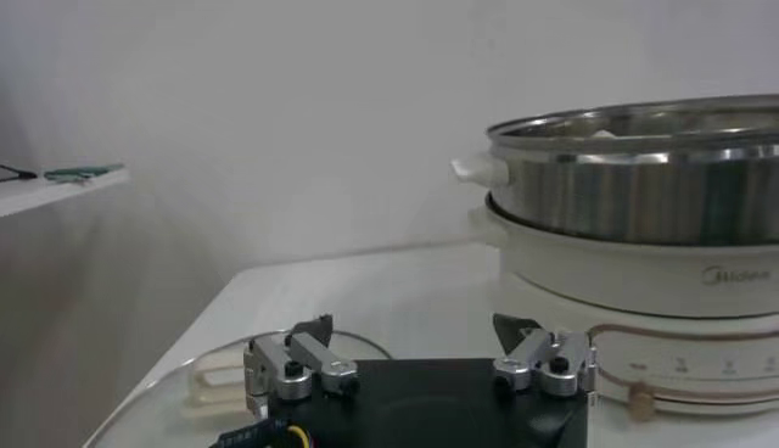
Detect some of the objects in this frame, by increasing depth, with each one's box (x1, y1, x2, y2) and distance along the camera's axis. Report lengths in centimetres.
stainless steel steamer pot: [487, 95, 779, 246]; 24.4 cm
white electric cooker: [453, 96, 779, 420]; 26.4 cm
green object: [44, 164, 124, 183]; 50.1 cm

